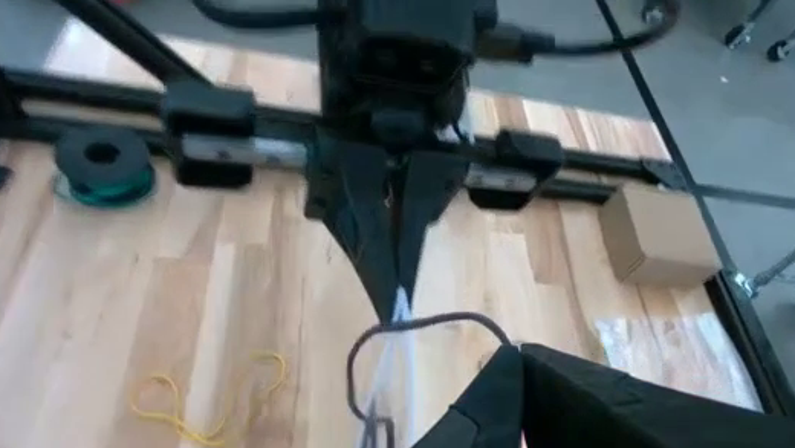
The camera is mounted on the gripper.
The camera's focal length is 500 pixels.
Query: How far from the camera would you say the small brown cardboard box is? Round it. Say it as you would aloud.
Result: Fifty-five centimetres.
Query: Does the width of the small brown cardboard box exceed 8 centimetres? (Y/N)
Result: Y.
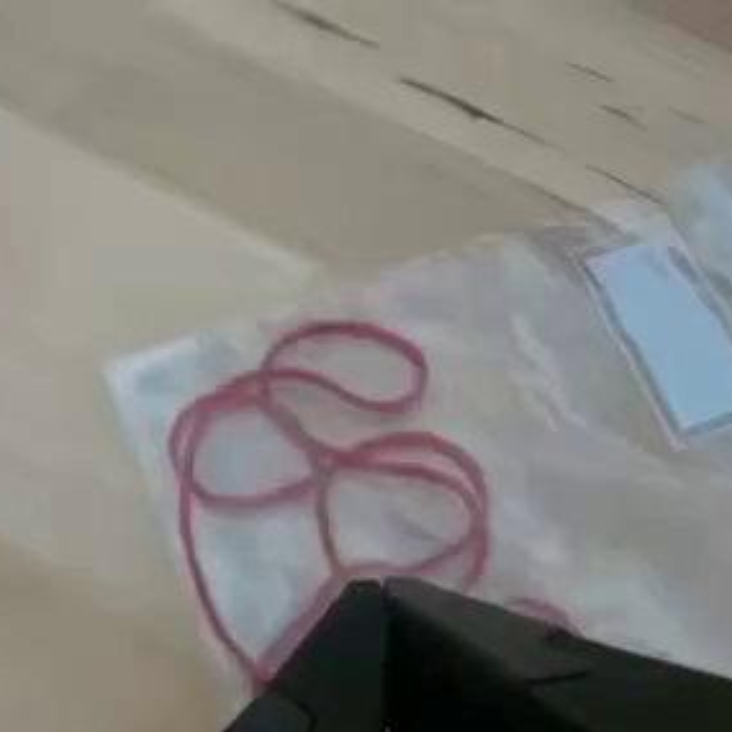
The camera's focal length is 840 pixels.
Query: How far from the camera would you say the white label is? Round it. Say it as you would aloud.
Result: Twenty centimetres.
